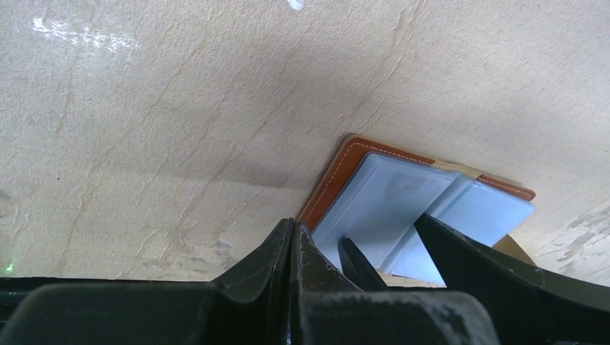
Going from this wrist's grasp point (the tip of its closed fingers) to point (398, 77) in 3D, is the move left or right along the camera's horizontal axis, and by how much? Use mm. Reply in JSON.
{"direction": "right", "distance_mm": 49}

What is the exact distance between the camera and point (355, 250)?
0.180m

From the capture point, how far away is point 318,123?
146 mm

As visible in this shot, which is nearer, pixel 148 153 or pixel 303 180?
pixel 148 153

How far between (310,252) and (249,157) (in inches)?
2.59

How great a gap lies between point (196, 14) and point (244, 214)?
0.333ft

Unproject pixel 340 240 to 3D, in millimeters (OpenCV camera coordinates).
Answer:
(19, 41, 196)

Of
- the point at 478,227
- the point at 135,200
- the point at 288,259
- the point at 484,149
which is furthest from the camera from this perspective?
the point at 478,227

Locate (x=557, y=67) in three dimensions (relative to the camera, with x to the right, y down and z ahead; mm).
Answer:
(130, -56, 160)

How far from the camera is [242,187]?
0.159 meters

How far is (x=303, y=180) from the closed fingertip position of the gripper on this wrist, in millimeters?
28

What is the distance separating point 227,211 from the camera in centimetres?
16.7

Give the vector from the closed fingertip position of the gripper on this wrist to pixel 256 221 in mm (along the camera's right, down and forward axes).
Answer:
(-23, 2, 29)

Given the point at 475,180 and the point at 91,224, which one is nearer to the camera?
the point at 91,224

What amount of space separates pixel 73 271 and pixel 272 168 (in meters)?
0.125

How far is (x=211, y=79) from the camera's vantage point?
0.121 metres

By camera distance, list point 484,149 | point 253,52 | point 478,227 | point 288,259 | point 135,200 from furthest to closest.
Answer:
point 478,227 → point 484,149 → point 135,200 → point 253,52 → point 288,259

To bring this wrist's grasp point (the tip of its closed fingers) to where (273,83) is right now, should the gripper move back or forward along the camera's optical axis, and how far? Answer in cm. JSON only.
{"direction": "back", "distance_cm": 2.0}

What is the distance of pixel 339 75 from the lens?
0.133m

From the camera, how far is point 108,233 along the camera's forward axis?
15.7 centimetres

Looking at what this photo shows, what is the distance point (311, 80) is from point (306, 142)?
32 mm

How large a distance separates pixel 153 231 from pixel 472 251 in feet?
0.558

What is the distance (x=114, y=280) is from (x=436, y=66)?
210mm

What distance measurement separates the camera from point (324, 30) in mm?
120

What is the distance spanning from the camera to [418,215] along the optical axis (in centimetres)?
19.9

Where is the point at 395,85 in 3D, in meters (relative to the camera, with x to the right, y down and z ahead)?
(0.040, -0.042, 0.143)

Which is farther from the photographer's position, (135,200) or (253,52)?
(135,200)
